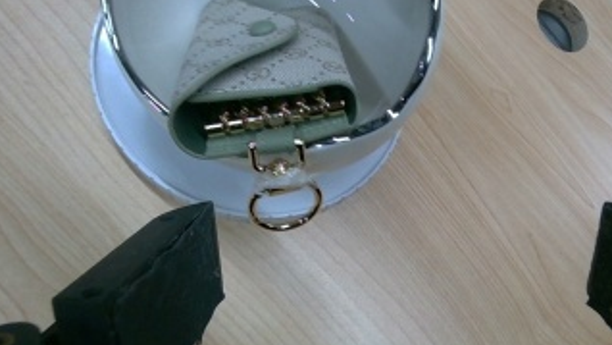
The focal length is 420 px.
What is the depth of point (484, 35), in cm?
30.3
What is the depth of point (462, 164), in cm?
27.2
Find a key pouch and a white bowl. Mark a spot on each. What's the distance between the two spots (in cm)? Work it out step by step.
Key pouch: pixel (262, 68), depth ≈ 14.6 cm
White bowl: pixel (389, 45), depth ≈ 18.3 cm
Offset across the image ≈ 5.1 cm
Depth offset = 18.3 − 14.6 = 3.7 cm
Straight-line distance = √(offset across the image² + depth offset²) = √(5.1² + 3.7²) = 6.3 cm
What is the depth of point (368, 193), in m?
0.247
